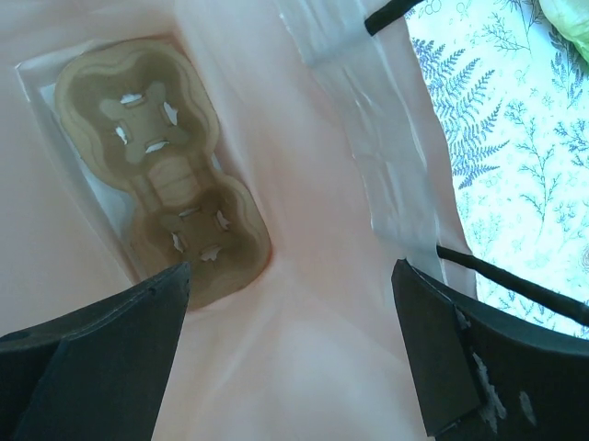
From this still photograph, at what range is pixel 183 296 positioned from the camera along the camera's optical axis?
0.463 feet

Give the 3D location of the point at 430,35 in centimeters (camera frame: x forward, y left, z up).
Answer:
(33.7, -12.7, 17.8)

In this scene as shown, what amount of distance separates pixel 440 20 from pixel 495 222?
213 mm

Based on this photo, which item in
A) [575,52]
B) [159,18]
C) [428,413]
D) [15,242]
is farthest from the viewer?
[575,52]

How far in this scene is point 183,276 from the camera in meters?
0.141

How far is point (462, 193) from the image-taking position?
14.83 inches

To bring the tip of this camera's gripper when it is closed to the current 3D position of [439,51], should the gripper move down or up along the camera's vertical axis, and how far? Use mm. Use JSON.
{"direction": "up", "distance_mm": 184}

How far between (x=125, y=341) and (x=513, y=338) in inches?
3.59

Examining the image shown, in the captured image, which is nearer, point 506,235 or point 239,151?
point 239,151

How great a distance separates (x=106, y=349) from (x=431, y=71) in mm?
361

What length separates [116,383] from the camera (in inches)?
3.49

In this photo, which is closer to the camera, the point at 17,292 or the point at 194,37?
the point at 194,37

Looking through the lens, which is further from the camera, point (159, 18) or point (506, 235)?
point (506, 235)

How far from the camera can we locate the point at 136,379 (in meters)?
0.099

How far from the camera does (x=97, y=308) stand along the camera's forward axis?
0.095m

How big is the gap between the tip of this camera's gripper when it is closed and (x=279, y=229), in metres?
0.224

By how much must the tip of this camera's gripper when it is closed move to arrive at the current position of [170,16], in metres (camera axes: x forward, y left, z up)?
(0.153, 0.103, 0.195)

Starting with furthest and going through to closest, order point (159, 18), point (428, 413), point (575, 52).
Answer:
point (575, 52) → point (159, 18) → point (428, 413)

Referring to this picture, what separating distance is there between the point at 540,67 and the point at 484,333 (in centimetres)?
38.6

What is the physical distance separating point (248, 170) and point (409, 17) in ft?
0.676

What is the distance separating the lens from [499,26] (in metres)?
0.341

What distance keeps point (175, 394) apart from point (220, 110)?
297 mm

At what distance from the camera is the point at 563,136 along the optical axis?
375mm

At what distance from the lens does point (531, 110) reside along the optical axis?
0.364 meters

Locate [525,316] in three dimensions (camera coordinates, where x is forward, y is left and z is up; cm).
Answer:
(42.2, -27.3, -10.9)

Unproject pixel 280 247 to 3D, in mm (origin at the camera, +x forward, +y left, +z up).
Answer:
(378, 15, -24)

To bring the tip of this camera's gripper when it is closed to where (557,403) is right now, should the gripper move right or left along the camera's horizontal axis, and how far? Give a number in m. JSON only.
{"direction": "right", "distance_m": 0.044}
